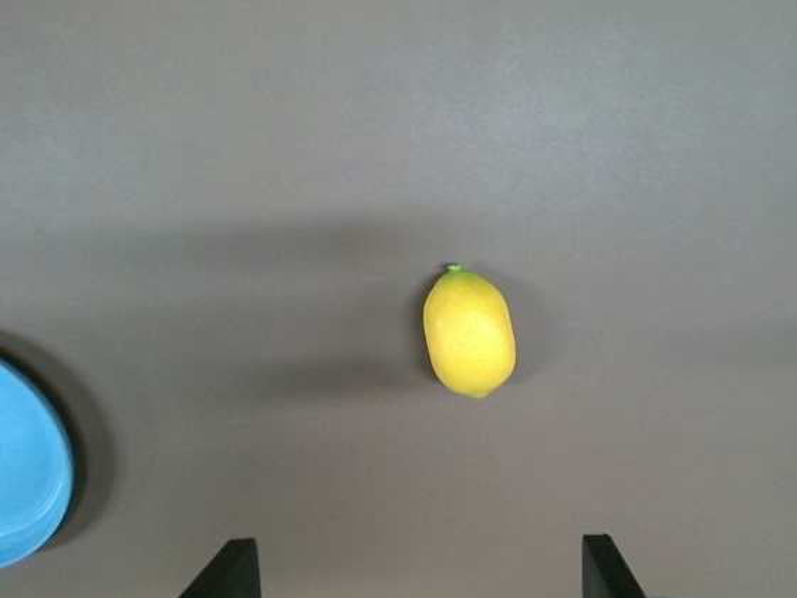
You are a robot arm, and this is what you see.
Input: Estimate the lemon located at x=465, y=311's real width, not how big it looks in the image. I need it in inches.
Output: Around 2.2 in, I'd say.
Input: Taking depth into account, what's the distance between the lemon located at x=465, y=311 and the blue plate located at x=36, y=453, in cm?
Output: Looks like 35.4 cm.
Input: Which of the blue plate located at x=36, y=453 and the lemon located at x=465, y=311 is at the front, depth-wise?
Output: The closer one is the lemon.
